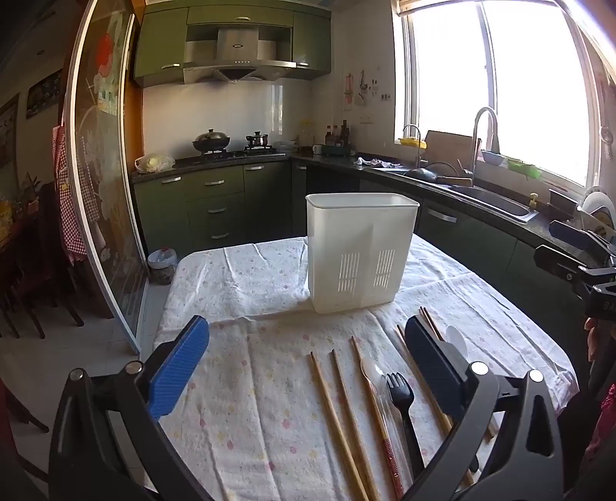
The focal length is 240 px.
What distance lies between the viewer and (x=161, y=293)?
146.6 centimetres

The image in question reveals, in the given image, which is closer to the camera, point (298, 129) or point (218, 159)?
point (218, 159)

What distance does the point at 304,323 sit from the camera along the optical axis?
0.32 metres

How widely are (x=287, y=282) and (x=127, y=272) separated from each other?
4.186ft

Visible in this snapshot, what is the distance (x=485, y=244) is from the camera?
60.4cm

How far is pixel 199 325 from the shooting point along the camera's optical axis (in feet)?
0.32

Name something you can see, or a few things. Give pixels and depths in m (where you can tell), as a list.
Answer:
- floral tablecloth (250, 404): 0.202 m
- black fork (400, 392): 0.210 m
- glass sliding door (104, 173)
- white slotted utensil holder (360, 250): 0.291 m
- stove (231, 155): 1.780 m
- clear spoon (372, 371)

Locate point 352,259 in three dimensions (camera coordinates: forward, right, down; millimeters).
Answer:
(295, 59, 8)

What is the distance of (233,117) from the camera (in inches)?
76.51

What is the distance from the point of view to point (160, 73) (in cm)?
119.5

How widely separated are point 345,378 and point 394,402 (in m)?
0.06

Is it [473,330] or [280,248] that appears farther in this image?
[280,248]

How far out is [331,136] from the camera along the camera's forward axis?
1897mm

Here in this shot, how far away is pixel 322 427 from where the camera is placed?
0.599 ft

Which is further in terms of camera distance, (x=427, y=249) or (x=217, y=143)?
(x=217, y=143)

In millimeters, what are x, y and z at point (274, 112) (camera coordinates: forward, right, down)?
(2103, -324, -1422)

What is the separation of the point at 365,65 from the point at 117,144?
1.97 metres

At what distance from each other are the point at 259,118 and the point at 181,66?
1.00 metres
